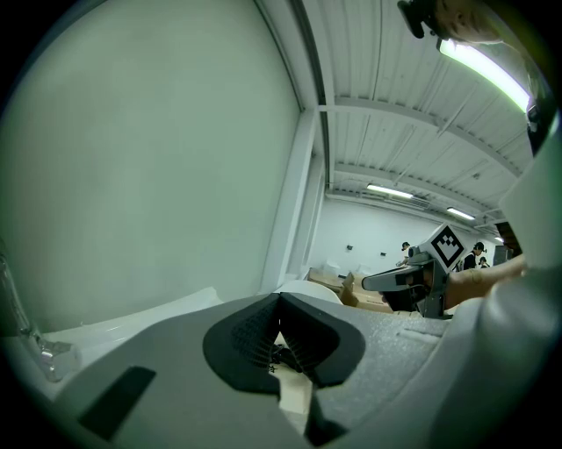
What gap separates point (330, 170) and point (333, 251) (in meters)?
2.510

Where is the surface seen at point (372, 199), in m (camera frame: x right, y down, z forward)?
(2.783, -0.803, 3.470)

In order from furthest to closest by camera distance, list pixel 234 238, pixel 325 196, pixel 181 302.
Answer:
pixel 325 196 > pixel 234 238 > pixel 181 302

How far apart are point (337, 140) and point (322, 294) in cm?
253.5

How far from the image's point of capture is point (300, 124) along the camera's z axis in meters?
1.293

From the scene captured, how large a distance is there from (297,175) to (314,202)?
1033 millimetres

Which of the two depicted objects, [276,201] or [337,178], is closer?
[276,201]

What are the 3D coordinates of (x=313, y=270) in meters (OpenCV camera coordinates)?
(0.579, 0.759, 2.159)

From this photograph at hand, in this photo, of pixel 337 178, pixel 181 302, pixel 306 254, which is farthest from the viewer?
pixel 337 178

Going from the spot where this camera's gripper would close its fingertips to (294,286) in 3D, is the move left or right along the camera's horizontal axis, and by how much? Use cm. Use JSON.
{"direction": "right", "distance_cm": 17.2}

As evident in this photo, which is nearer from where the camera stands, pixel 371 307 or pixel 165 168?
pixel 165 168

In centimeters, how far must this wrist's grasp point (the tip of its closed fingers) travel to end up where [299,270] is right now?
217.6

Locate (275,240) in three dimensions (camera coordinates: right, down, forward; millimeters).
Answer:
(-44, 139, 1253)

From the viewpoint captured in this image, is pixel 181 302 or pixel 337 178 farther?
pixel 337 178

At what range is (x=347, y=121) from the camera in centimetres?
158.5

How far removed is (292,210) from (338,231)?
3.362 meters

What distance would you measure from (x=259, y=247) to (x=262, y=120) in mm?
946

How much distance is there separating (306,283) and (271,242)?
802 mm

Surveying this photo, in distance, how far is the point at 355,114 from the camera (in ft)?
4.612

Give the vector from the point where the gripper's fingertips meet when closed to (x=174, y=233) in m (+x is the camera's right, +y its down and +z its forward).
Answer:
(-0.389, -0.026, 0.295)

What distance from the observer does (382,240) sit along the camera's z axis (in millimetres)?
3584

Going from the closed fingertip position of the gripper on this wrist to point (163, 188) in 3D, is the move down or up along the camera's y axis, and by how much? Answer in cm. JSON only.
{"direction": "up", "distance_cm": 17.7}

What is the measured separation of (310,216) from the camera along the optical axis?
2191 millimetres

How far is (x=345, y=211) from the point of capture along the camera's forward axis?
13.301 feet

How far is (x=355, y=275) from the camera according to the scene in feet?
6.069

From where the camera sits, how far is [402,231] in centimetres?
336.2

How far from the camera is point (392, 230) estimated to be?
137.56 inches
